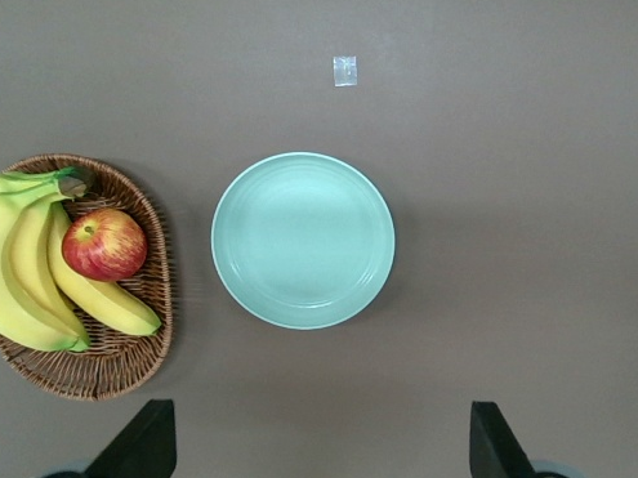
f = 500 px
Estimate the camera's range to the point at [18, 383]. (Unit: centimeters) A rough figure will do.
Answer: About 64 cm from the camera.
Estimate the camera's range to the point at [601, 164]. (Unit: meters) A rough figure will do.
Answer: Approximately 0.52 m.
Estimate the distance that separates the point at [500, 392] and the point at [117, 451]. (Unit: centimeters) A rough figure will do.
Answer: Roughly 56 cm.
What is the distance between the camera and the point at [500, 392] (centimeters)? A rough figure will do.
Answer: Approximately 59 cm.
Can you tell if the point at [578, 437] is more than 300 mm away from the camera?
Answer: Yes
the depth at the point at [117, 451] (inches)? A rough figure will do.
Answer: It's 5 in away.
